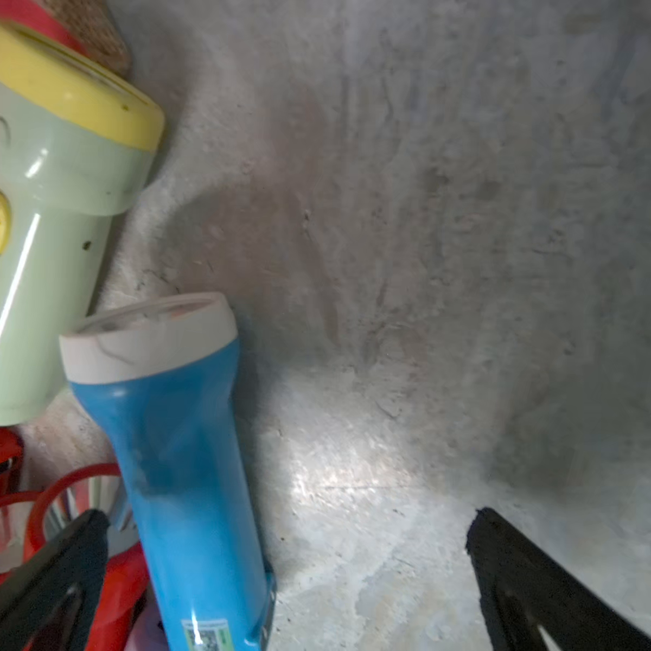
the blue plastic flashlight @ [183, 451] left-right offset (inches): 1.0 to the left
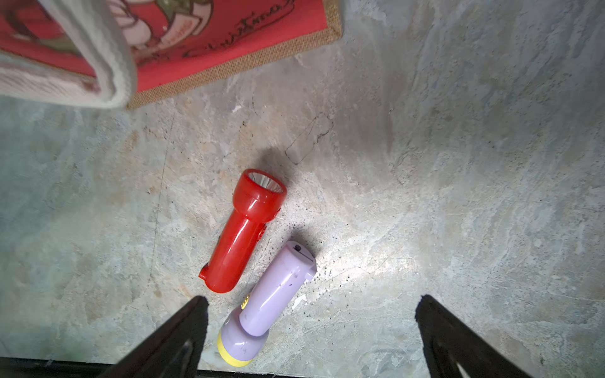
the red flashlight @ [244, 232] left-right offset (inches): 2.3 to the left
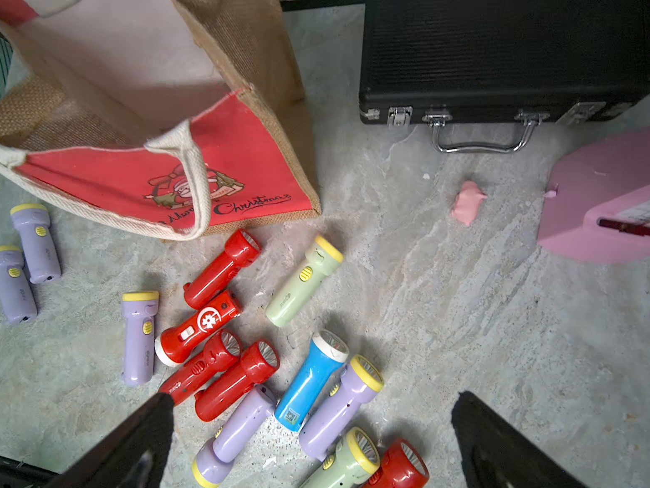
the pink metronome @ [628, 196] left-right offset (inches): 10.8 to the right
